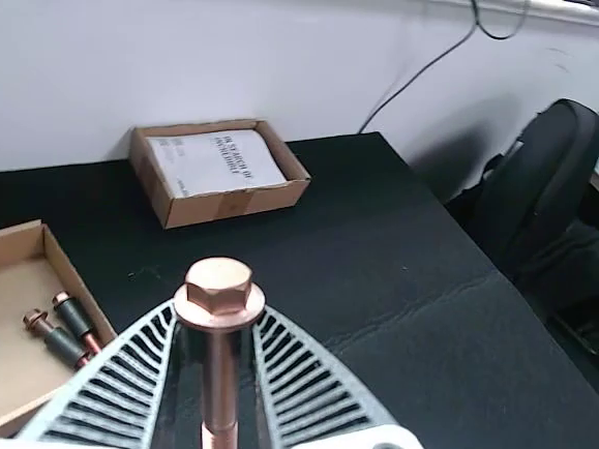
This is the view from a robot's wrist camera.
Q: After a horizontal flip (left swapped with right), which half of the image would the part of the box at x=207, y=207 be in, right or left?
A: Right
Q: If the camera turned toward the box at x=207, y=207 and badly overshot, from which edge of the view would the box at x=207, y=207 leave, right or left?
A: Right
